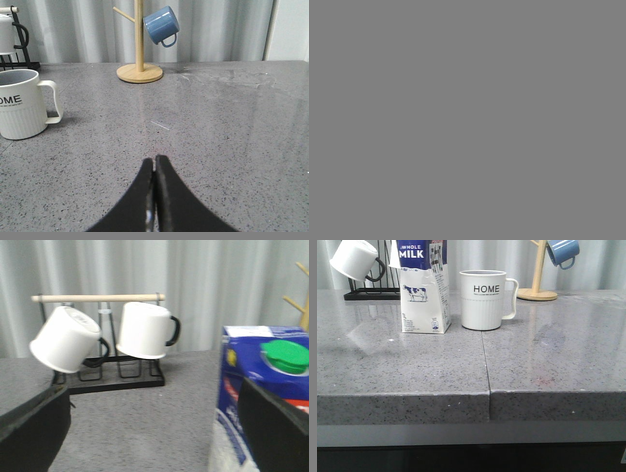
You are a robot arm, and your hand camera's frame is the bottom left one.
If I'm looking through this camera, how far away is the milk located at (x=251, y=361)? Round it.
=> About 7 inches.
How do the point at (x=89, y=336) and the point at (x=76, y=386) compare, which is closer to the camera?
=> The point at (x=89, y=336).
Give the depth of the black rack located at (x=116, y=380) relative to the camera. Round it.
=> About 20 inches.
Say the depth of the point at (x=71, y=255). Round it.
=> About 22 inches.
Which sits closer to the camera, the point at (x=36, y=404) or the point at (x=129, y=317), in this frame?
=> The point at (x=36, y=404).
